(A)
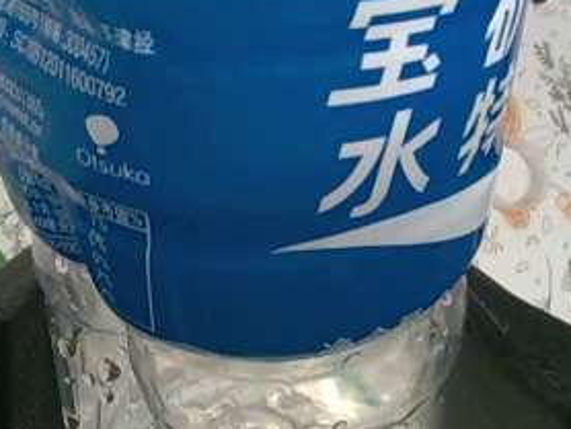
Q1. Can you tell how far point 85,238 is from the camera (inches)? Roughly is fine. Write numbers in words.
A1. three inches

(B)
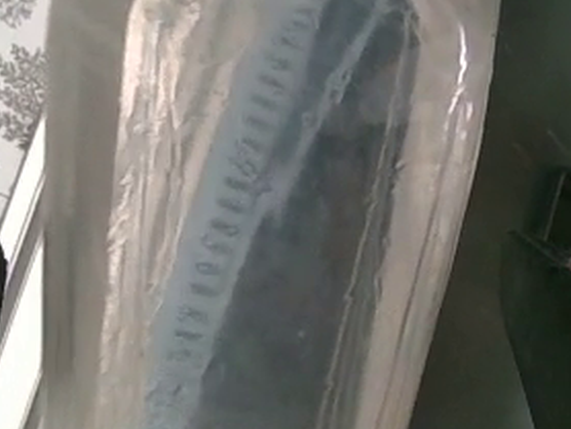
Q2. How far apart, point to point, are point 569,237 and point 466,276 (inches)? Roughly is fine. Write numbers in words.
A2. four inches

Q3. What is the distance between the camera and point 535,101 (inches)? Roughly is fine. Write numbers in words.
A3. twenty-two inches

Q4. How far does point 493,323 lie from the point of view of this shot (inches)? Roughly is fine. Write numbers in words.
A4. twenty-three inches

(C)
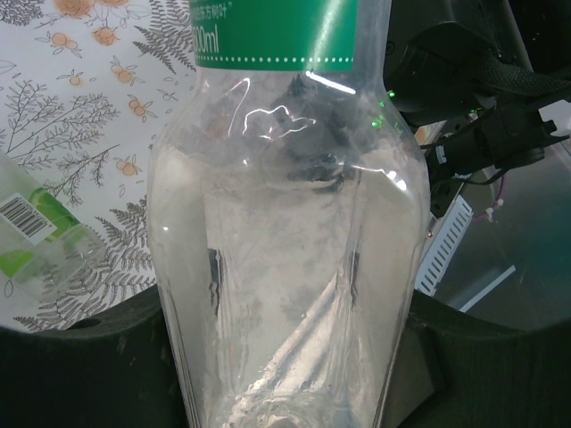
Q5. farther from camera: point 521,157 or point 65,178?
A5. point 521,157

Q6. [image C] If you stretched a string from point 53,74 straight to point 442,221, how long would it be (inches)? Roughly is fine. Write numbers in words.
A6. nineteen inches

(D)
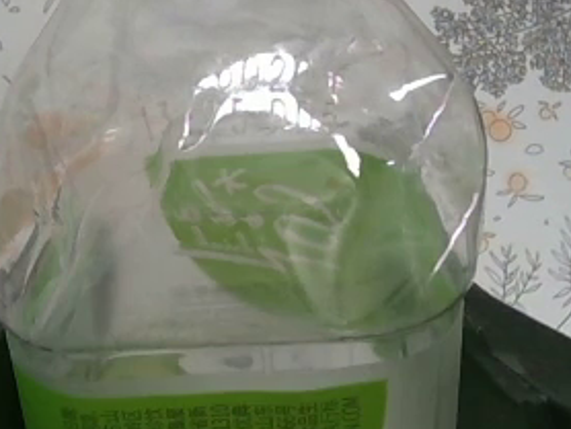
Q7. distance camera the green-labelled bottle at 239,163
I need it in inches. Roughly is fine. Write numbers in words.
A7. three inches

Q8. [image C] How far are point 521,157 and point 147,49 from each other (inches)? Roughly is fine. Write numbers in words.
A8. seventeen inches

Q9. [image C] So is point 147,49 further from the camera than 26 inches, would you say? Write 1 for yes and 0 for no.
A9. 0

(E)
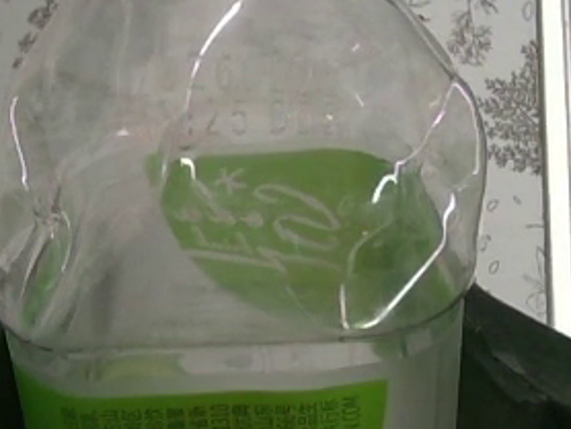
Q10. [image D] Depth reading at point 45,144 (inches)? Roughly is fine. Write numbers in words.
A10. three inches

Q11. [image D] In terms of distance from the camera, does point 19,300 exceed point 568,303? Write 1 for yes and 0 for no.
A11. 0

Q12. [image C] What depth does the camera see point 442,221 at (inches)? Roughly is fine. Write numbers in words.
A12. nineteen inches

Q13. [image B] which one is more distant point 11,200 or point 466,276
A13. point 466,276

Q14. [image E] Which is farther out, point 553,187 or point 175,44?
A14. point 553,187

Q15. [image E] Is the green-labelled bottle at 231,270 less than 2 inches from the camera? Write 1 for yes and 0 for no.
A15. 0

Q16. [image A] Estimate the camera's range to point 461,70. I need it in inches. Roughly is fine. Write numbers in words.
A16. three inches

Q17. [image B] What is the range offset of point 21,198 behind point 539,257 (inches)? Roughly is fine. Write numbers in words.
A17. eight inches

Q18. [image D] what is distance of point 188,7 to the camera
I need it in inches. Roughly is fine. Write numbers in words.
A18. three inches

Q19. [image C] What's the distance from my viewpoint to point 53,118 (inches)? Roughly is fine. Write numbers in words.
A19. twelve inches

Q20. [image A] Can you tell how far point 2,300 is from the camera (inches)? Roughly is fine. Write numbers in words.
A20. four inches

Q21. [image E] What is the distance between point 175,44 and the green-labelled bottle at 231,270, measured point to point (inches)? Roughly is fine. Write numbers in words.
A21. one inch

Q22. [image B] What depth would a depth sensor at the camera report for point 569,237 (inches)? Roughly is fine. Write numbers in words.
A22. twenty-four inches

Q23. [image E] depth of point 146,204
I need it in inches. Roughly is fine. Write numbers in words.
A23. three inches

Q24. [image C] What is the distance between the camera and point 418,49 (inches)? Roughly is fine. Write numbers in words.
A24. six inches

